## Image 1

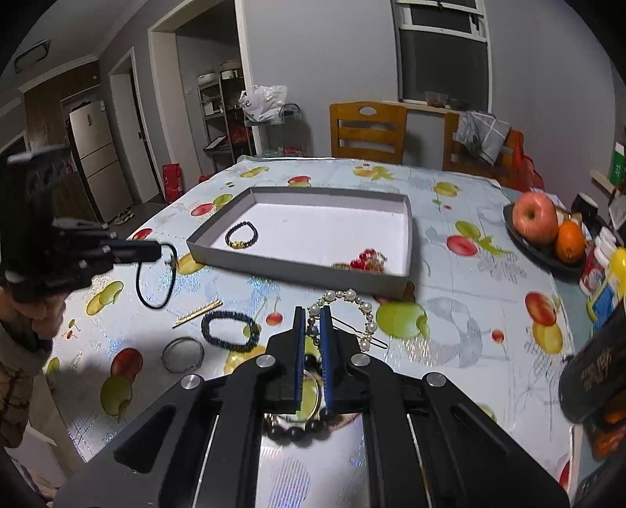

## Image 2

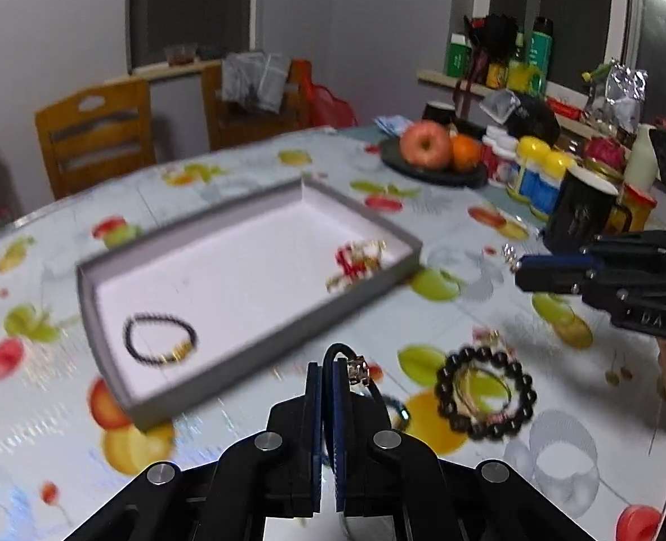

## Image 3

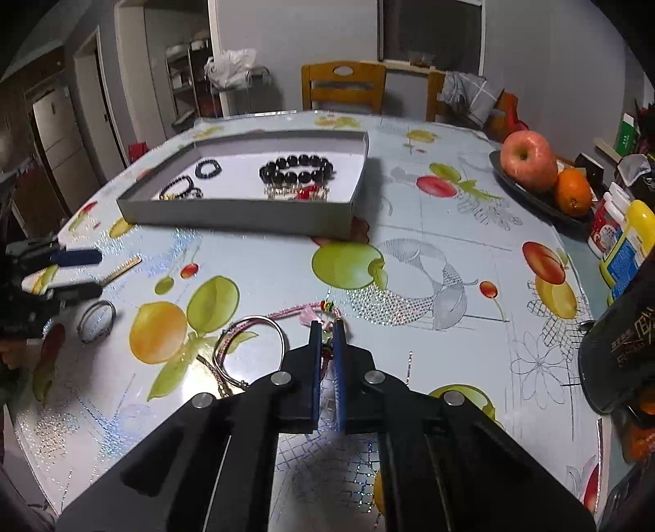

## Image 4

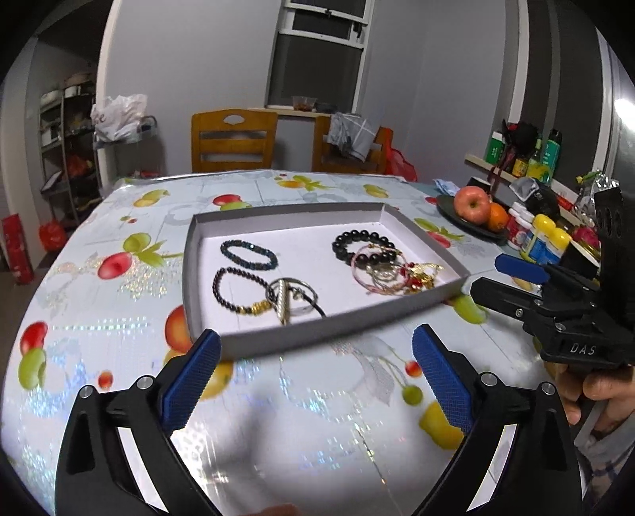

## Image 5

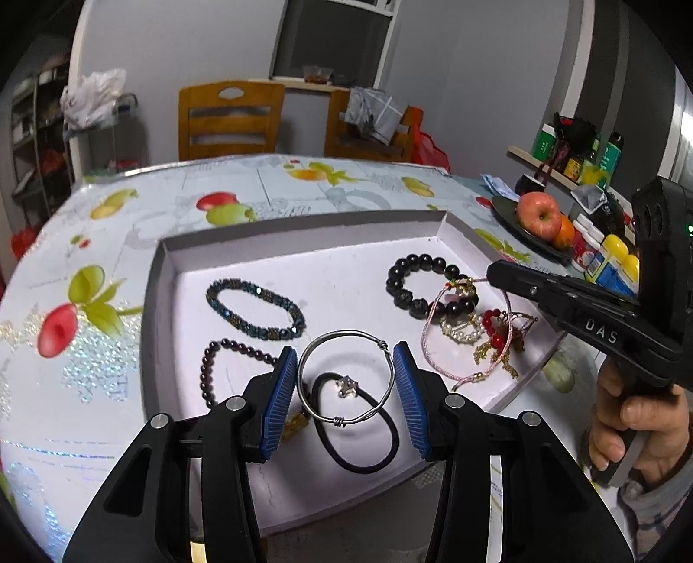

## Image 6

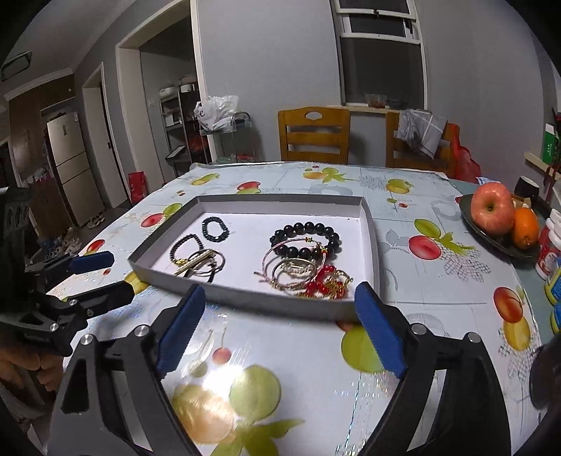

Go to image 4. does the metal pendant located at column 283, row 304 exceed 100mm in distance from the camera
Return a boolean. True
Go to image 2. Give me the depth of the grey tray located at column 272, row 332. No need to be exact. About 229mm.
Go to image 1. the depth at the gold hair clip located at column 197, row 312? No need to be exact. About 256mm.
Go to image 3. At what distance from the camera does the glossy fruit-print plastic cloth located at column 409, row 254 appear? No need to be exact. About 194mm.
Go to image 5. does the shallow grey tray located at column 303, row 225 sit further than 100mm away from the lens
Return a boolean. True
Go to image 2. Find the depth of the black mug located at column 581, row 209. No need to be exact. About 348mm.
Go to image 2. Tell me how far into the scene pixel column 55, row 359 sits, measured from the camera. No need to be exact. About 226mm.
